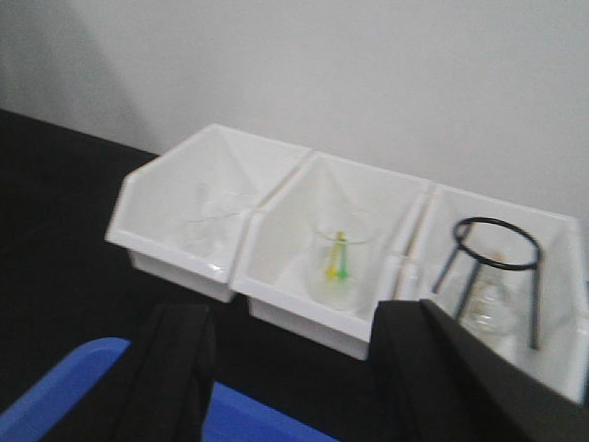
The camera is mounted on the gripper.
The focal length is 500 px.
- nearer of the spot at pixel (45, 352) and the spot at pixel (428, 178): spot at pixel (45, 352)
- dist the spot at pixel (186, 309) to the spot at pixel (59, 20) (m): 0.830
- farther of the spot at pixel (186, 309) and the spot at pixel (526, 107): spot at pixel (526, 107)
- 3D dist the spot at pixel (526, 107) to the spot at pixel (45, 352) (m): 0.583
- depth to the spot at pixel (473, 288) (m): 0.470
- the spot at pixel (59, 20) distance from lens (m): 0.781
